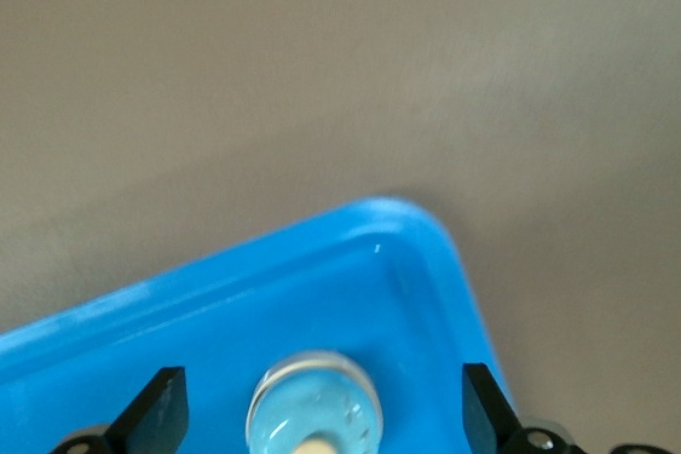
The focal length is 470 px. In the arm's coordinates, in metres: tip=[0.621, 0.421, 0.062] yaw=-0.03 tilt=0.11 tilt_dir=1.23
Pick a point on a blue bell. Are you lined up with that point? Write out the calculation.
Blue bell: pixel (317, 409)
Going straight down, the gripper lands at: (326, 323)
Offset right in the picture: about -0.003 m
Offset up in the picture: about -0.028 m
Picture right, in the arm's axes = (cos(yaw), sin(yaw)) = (cos(-0.03), sin(-0.03)) = (1.000, -0.030)
Picture up, in the arm's axes = (-sin(yaw), cos(yaw)) = (0.030, 1.000)
Move = offset right * picture right + offset up * picture up = -0.003 * (1.000, -0.030) + (-0.028) * (0.030, 1.000) = (-0.004, -0.028) m
New position = tip + move = (0.621, 0.421) + (-0.004, -0.028) = (0.617, 0.393) m
Length of the move = sqrt((-0.004)^2 + (-0.028)^2) = 0.028 m
Lined up (within 0.02 m)? 0.028 >= 0.02, so no
